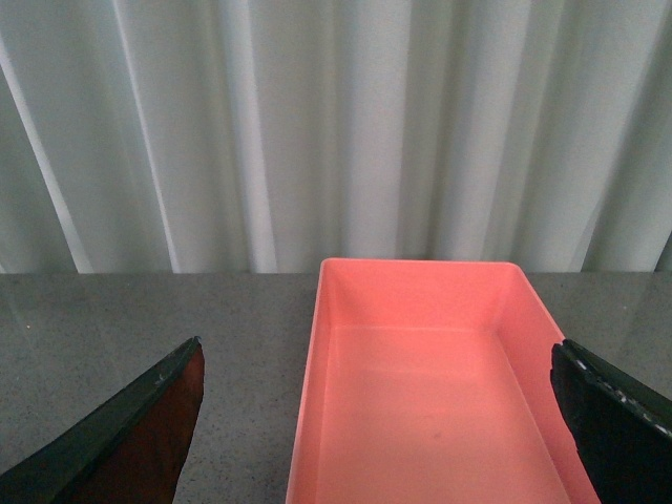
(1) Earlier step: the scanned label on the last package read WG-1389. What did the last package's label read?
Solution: The last package's label read WG-1389.
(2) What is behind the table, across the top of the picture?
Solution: A pale grey curtain
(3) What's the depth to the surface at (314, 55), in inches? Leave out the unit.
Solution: 21.4
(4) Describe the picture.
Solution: An empty coral-red bin sits on a dark grey surface in front of a pale grey curtain, with two dark gripper fingers at the lower left and right.
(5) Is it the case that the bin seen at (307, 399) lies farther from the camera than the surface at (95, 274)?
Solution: no
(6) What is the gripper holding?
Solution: Nothing
